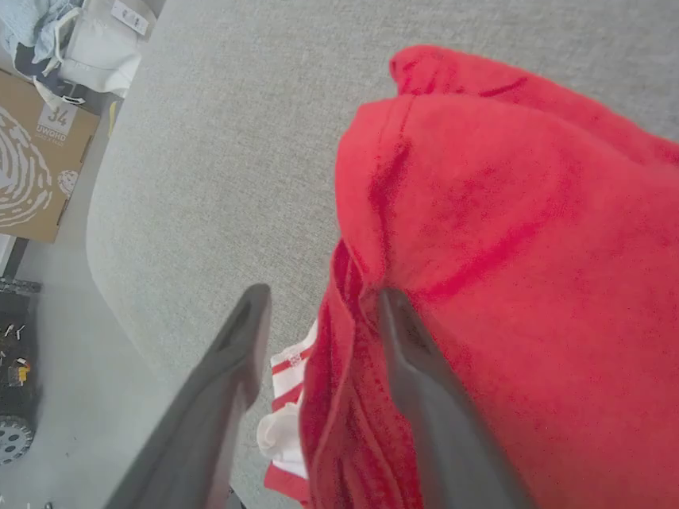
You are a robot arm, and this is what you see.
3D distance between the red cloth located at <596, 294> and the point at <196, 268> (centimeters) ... 21.2
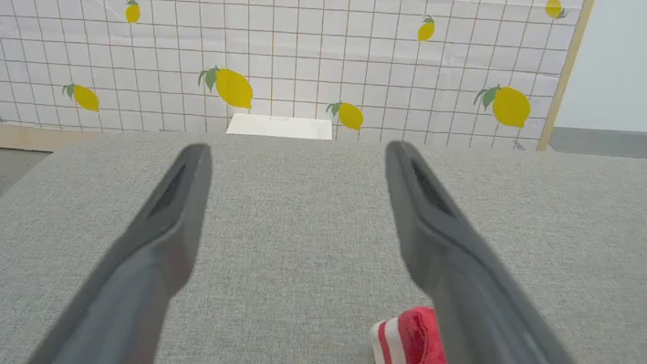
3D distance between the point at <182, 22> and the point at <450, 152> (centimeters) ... 64.4
